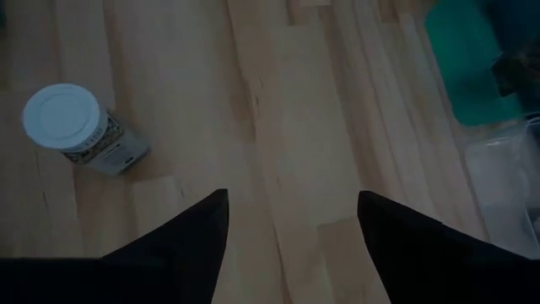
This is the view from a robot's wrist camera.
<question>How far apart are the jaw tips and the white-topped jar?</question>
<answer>Around 15.8 centimeters.</answer>
